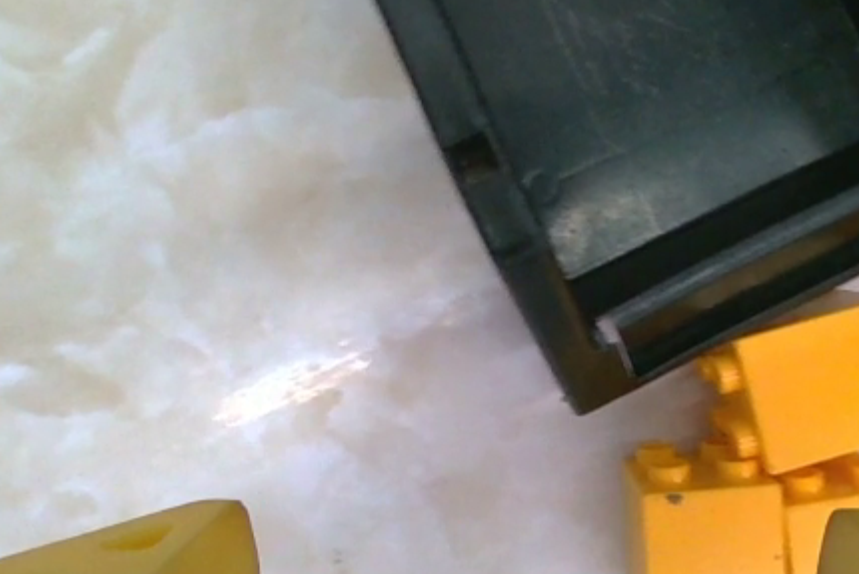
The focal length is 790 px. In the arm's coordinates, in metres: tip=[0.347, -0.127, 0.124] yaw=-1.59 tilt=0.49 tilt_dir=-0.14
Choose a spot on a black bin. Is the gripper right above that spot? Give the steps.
Black bin: pixel (706, 73)
Going straight down, the gripper lands at: (510, 404)
Offset right in the image: about 0.049 m
Offset up in the image: about 0.086 m
Image right, in the arm's axes = (cos(yaw), sin(yaw)) = (cos(-1.59), sin(-1.59)) = (-0.019, -1.000)
Image up, in the arm's axes = (-sin(yaw), cos(yaw)) = (1.000, -0.019)
Move = offset right * image right + offset up * image up = 0.049 * (-0.019, -1.000) + 0.086 * (1.000, -0.019) = (0.085, -0.051) m
Target = tip + move = (0.347, -0.127) + (0.085, -0.051) = (0.432, -0.178) m
Length of the move = sqrt(0.085^2 + (-0.051)^2) = 0.099 m
Lined up (within 0.02 m)? 0.099 >= 0.02, so no
